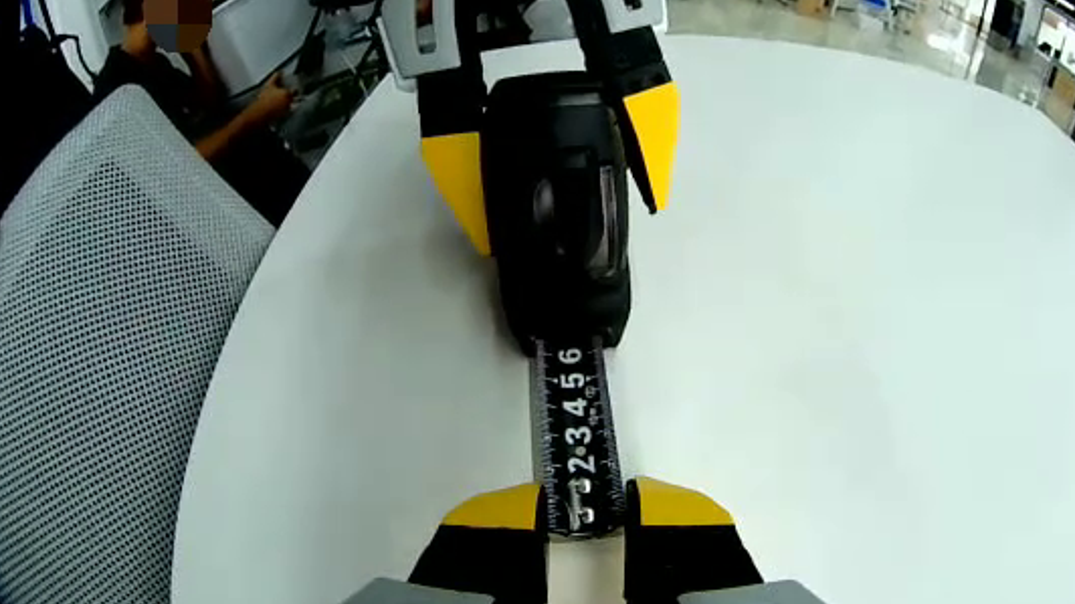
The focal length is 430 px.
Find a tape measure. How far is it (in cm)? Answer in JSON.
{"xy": [580, 479], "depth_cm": 11.4}
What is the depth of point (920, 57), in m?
2.583
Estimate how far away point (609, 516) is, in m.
0.106
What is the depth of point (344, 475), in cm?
13.1
